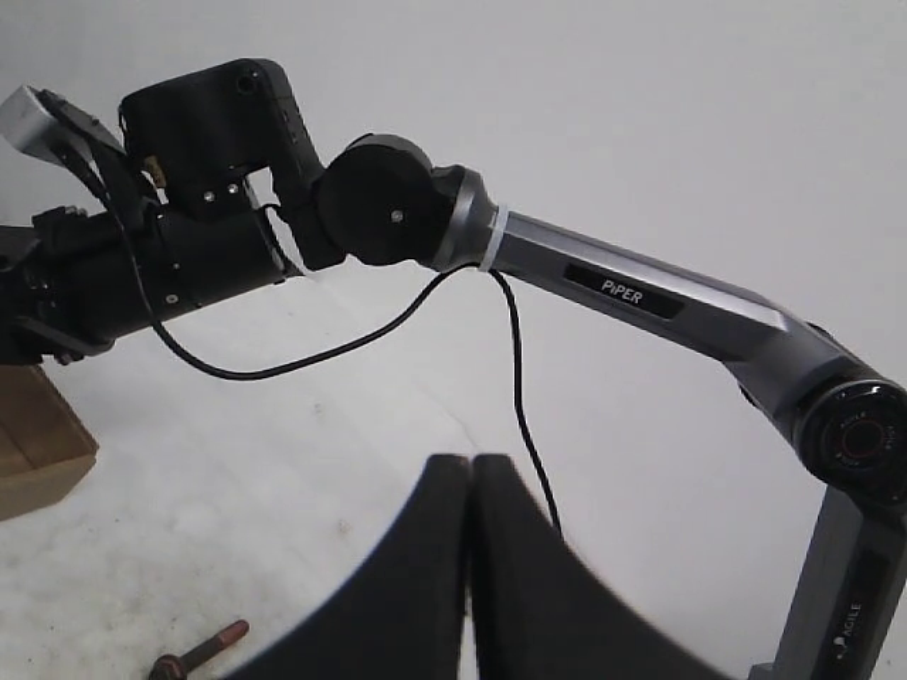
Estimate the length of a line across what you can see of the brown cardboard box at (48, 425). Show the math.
Physical size ≈ 7.4 cm
Endpoints: (48, 380), (48, 503)
Apparent size = 503 - 380 = 123 px
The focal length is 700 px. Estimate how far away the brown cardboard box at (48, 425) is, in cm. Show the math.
Depth = focal length · physical size / apparent size = 700 · 7.4 / 123 = 42.1 cm
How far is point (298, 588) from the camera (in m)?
0.485
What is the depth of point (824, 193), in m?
0.655
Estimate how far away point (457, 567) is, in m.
0.085
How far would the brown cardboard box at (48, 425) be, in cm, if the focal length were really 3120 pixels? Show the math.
Depth = focal length · physical size / apparent size = 3120 · 7.4 / 123 = 187.7 cm
